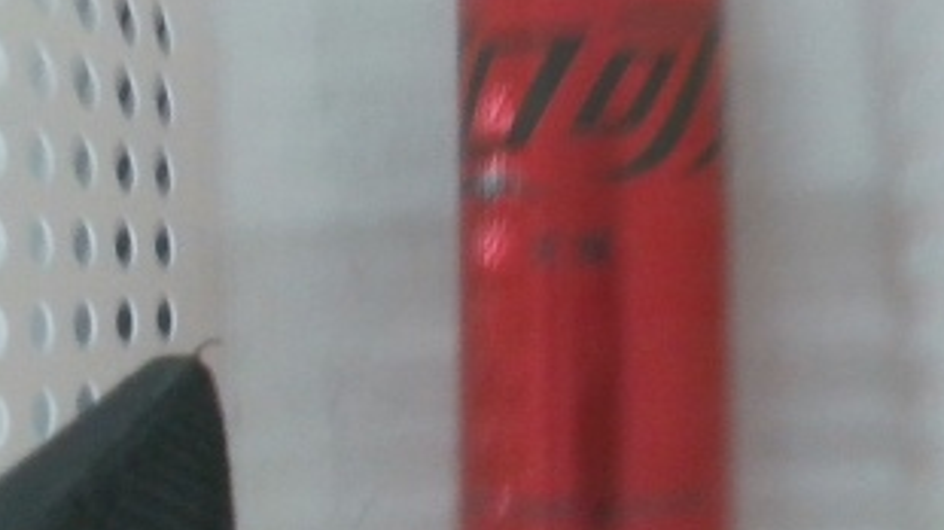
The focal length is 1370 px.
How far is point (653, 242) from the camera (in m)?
0.241
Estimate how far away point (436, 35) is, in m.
0.303
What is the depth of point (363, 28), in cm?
30.4
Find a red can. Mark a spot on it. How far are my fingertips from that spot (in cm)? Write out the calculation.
Where the fingertips would meet: pixel (661, 429), depth ≈ 11.9 cm
Red can: pixel (592, 59), depth ≈ 24.0 cm
Ahead = object depth - fingertip depth = 24.0 - 11.9 = 12.1 cm
Right of the fingertips ≈ -0.8 cm
Down from the fingertips ≈ -3.5 cm
Straight-line distance = sqrt(ahead^2 + right^2 + down^2) = sqrt(12.1^2 + (-0.8)^2 + (-3.5)^2) = 12.6 cm
